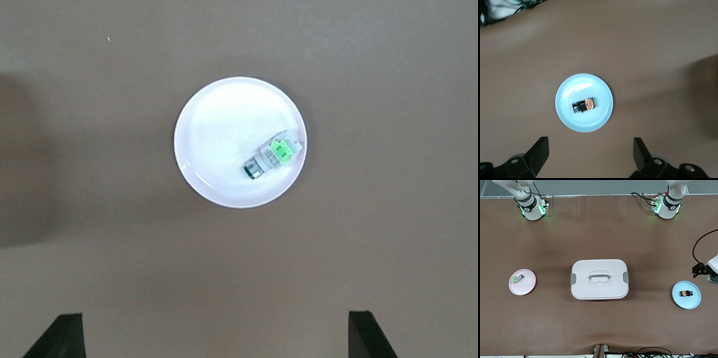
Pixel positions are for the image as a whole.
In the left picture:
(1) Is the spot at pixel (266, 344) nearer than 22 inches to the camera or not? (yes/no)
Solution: No
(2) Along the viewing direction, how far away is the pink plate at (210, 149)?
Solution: I'd estimate 63.8 centimeters.
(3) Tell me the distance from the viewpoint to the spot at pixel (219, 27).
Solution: 60.4 centimeters.
